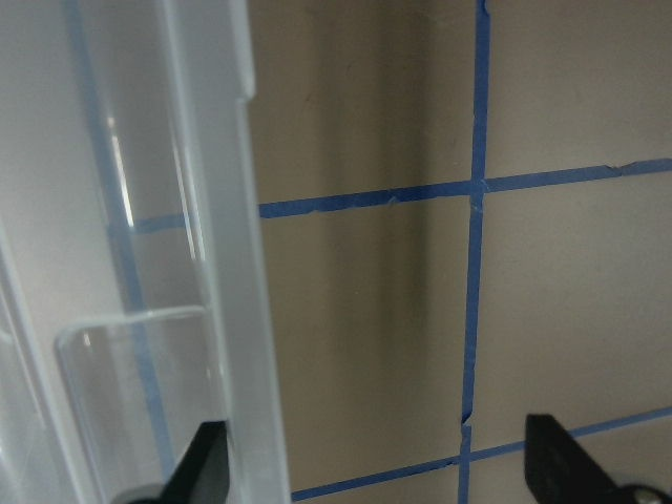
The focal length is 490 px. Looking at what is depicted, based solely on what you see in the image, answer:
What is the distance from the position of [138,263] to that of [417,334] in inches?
8.00

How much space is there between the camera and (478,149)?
330mm

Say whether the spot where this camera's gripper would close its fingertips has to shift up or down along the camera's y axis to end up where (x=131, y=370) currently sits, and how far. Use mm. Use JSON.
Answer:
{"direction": "down", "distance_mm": 22}

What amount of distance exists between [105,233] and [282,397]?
0.554 ft

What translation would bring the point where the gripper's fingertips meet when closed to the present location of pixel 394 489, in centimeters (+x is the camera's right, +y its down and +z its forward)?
(3.6, 14.6, 25.7)

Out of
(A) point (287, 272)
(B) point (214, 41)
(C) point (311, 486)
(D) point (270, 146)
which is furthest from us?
(C) point (311, 486)

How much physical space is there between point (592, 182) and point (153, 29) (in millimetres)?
310

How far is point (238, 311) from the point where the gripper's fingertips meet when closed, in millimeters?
188

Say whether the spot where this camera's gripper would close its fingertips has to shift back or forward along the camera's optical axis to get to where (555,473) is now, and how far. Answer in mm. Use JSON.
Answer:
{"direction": "back", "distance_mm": 36}

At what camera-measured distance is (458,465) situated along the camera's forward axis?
0.424 metres

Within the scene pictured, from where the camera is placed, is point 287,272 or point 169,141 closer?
point 169,141

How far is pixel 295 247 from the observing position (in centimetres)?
32.5

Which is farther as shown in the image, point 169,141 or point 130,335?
point 130,335

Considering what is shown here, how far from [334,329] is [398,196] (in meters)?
0.105

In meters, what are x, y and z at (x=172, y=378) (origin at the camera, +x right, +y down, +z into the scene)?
(-0.114, 0.087, 0.336)

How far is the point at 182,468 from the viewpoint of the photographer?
0.118m

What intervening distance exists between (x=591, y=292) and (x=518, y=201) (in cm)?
11.1

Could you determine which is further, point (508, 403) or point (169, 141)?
point (508, 403)

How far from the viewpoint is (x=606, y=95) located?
0.338 meters

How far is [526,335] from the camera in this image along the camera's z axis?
0.393 meters

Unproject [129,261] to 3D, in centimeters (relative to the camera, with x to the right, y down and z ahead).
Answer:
(-13.0, 0.6, 30.4)

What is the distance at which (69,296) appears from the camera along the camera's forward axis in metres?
0.302

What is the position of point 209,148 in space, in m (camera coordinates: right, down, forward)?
(-0.077, -0.062, 0.292)

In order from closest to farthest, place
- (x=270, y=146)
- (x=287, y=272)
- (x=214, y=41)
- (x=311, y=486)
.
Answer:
(x=214, y=41), (x=270, y=146), (x=287, y=272), (x=311, y=486)

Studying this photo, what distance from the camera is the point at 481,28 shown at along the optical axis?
30.4 centimetres

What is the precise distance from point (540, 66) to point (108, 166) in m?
0.278

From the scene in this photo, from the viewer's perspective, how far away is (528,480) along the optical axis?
0.474 feet
